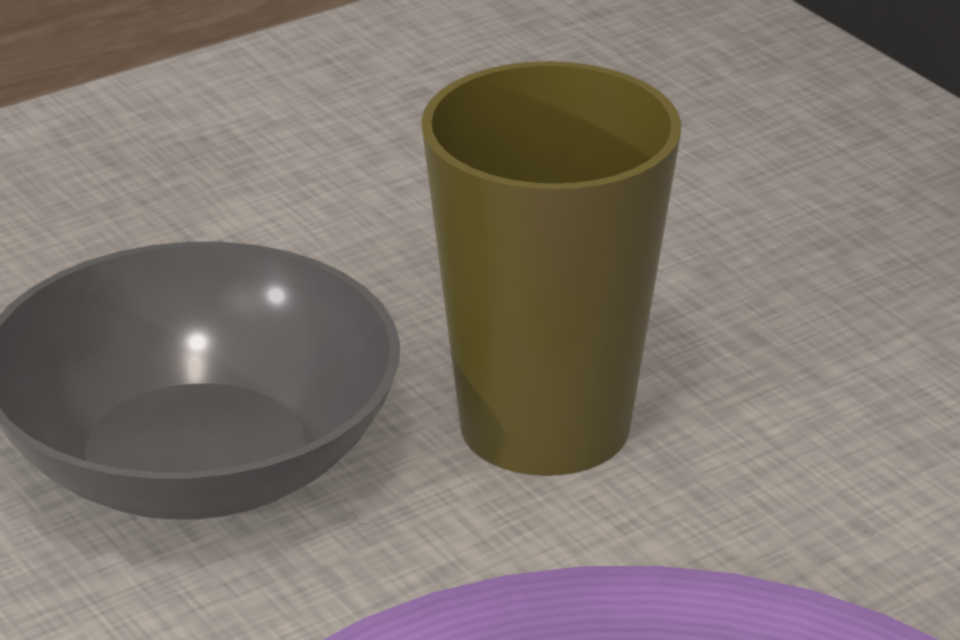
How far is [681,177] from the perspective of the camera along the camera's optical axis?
991 millimetres

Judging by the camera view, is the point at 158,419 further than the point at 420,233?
No

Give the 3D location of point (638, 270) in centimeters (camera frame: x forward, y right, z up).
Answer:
(80.5, 4.6, 1.4)

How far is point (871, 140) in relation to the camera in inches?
39.90

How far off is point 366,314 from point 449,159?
84 millimetres

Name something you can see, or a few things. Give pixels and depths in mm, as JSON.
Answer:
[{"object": "cup", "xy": [548, 253], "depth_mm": 786}]

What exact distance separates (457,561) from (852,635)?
0.395ft

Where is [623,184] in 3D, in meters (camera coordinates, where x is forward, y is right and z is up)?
(0.778, 0.040, 0.038)

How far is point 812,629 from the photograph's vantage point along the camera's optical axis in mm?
758

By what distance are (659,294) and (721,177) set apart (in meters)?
0.082

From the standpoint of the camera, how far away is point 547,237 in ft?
2.569

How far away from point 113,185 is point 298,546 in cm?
22.1

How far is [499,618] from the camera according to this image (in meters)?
0.762

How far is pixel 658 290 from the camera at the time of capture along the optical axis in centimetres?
92.8

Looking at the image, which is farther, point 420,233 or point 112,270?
point 420,233

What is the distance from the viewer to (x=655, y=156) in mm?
787

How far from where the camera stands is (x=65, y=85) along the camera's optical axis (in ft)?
7.603

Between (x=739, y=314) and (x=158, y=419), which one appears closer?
(x=158, y=419)
